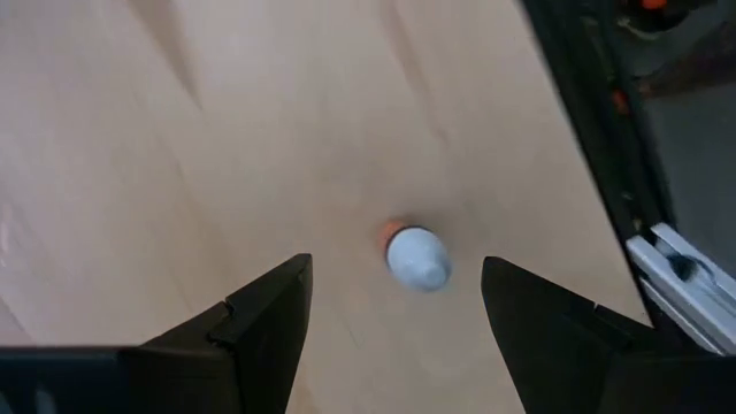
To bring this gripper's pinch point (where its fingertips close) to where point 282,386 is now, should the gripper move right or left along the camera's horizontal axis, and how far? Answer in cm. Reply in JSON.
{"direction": "left", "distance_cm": 2.9}

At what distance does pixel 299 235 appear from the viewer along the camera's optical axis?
5.74 inches

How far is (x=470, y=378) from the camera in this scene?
0.160 m

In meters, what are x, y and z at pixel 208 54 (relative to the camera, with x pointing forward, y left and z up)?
(0.135, 0.059, 0.057)

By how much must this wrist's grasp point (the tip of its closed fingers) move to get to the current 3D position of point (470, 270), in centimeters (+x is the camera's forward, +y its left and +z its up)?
(4.3, -3.1, -0.6)

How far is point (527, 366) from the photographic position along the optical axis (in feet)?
0.275

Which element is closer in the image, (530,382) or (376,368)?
(530,382)

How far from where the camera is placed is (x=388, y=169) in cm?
14.4

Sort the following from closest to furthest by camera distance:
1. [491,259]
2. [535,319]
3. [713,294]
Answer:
[535,319]
[491,259]
[713,294]

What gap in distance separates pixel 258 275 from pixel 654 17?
0.611 feet

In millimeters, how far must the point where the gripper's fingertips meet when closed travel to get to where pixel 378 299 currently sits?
47

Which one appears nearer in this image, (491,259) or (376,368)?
(491,259)

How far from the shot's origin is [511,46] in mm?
145

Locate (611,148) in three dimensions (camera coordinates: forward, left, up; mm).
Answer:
(150, -97, 25)

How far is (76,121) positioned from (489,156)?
0.504ft

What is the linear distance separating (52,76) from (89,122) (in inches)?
0.77

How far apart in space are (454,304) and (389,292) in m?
0.028

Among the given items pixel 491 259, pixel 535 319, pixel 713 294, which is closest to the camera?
pixel 535 319

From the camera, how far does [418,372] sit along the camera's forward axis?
0.517 ft

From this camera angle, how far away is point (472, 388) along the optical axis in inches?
6.34

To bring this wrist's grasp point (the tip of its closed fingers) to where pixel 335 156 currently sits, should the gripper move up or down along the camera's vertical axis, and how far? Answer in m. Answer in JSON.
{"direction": "up", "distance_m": 0.039}

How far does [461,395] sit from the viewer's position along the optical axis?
16.1 cm

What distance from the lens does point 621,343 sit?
61 mm

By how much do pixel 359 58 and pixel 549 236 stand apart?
0.105m

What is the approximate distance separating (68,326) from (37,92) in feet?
0.281

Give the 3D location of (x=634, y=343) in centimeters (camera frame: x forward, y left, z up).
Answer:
(6.1, -4.3, -2.2)

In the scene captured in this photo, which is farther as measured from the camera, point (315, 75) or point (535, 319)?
point (315, 75)
